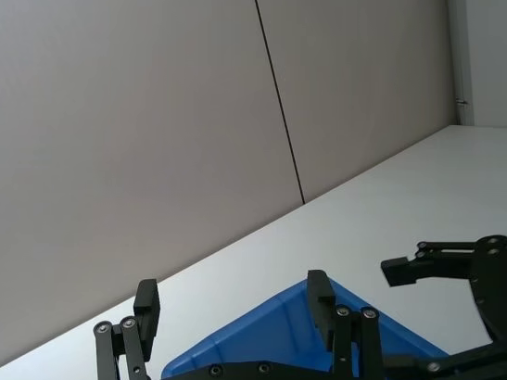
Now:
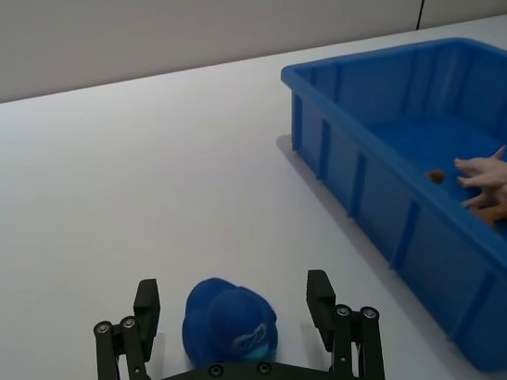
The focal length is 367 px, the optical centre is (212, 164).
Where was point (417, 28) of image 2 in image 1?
[303, 202]
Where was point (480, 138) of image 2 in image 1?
hidden
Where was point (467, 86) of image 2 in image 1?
hidden
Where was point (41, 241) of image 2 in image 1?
out of view
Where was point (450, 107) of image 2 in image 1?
hidden
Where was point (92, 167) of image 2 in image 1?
out of view
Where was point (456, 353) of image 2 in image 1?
out of view
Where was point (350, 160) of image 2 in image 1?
out of view
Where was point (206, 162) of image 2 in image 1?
out of view
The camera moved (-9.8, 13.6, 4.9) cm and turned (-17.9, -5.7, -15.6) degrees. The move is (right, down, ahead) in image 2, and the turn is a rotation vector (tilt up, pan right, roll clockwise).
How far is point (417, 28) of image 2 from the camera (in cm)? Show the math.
In image 1: (303, 202)
Lens distortion: small
With the camera's turn undone = (303, 202) rotated by (17.9, 5.7, 15.6) degrees = (345, 116)
Parallax in y = 116 − 28 = 88 px
Pixels from centre = 116 − 164 = -48 px
Depth = (focal length × move down − pixels from centre × move ahead) / parallax = (367 × 13.6 − (-48) × 4.9) / 88 = (4991.2 − (-235.2)) / 88 = 5226.4 / 88 = 59.4 cm
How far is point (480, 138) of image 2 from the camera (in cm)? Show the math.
In image 1: hidden, so can't triangulate
Depth by eye ≈ 30.3 cm
